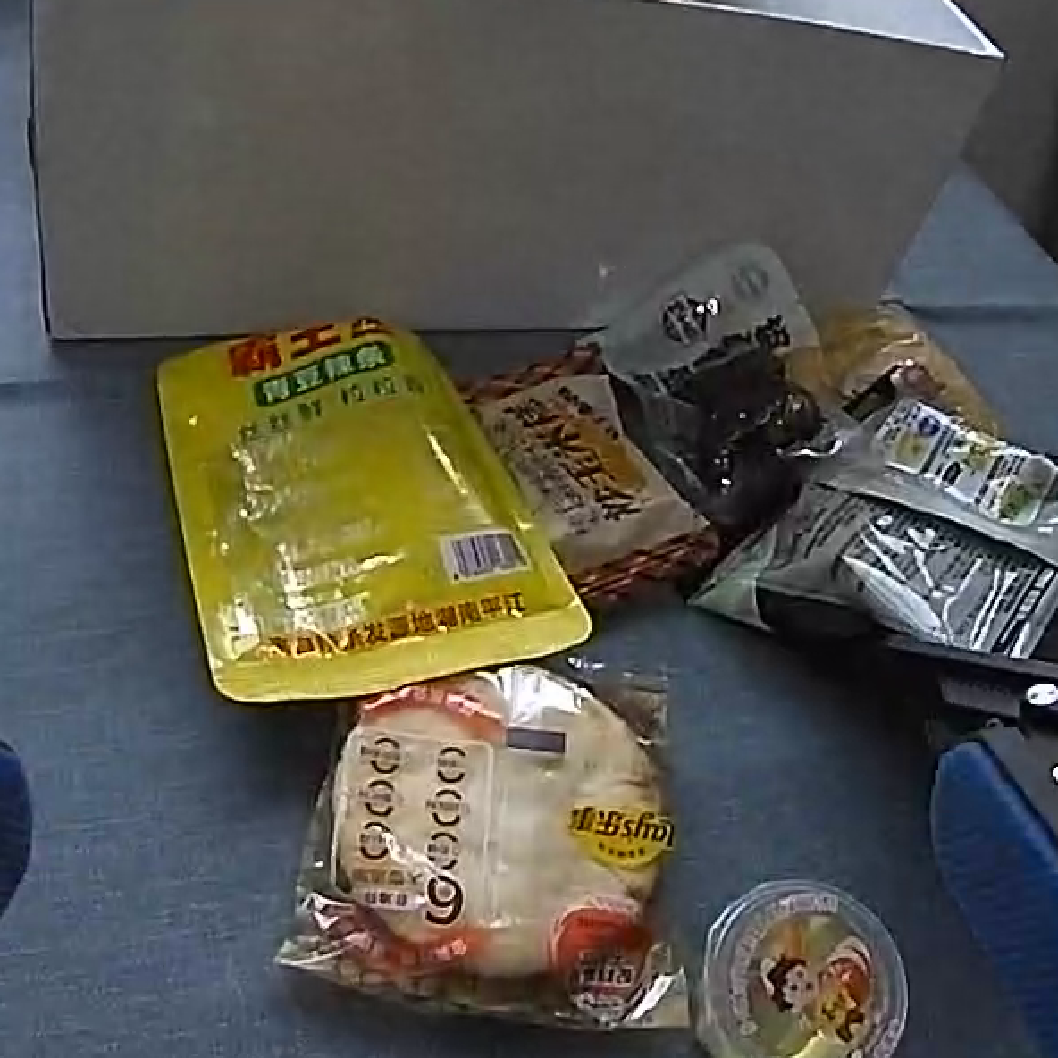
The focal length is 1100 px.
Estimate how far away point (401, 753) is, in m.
0.225
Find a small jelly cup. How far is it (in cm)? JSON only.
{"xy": [808, 983], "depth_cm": 19.5}
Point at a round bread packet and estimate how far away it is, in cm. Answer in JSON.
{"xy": [499, 839], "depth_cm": 21.6}
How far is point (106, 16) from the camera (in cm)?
23.6
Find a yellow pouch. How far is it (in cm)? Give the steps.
Position in the image: (354, 512)
Edge pixels: (181, 544), (511, 471)
Size in the image = √((511 − 181)² + (544 − 471)²) = 338 px
Real size ≈ 8.6 cm
Depth = focal length × real size ÷ size in the image = 1100 × 8.6 ÷ 338 = 28.0 cm
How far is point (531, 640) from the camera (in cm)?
25.0
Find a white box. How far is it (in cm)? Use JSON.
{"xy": [490, 147], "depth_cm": 29.3}
